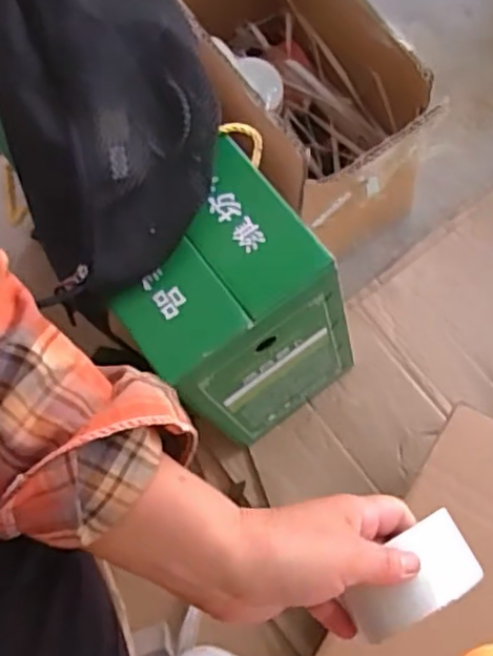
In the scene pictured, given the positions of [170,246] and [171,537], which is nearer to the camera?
[171,537]

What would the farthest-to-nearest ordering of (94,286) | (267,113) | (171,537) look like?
(267,113) > (94,286) > (171,537)

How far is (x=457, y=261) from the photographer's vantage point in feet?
2.434

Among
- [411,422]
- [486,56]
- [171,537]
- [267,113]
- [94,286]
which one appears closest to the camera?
[171,537]

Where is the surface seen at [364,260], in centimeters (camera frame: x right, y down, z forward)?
(13.3, -7.6, 77.8)

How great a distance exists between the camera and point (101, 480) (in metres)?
0.355

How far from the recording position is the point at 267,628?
2.269ft

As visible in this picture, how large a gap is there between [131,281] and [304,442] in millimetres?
296

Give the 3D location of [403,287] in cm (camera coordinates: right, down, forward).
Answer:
(16.9, -4.4, 74.2)

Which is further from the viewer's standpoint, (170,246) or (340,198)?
(340,198)

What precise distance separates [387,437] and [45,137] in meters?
0.423

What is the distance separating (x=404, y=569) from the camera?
39.8 cm

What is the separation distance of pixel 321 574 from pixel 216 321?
0.619 ft

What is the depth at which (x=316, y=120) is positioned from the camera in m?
0.743

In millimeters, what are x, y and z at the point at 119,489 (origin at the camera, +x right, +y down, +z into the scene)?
(-59, 77, 358)

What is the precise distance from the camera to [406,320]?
2.416 feet

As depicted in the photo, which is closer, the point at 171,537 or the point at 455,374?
the point at 171,537

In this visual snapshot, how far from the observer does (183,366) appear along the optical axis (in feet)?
1.579

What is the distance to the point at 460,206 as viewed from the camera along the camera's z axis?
766 millimetres

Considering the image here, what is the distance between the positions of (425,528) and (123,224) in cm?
27.6

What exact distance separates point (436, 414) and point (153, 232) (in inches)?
14.21

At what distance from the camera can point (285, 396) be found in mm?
658

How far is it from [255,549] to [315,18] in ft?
1.689
